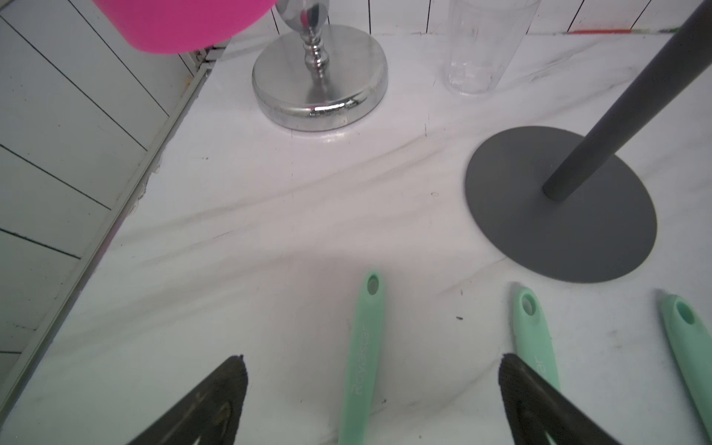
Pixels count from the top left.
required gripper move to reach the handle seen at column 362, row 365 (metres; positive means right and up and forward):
-0.004, -0.053, 0.037
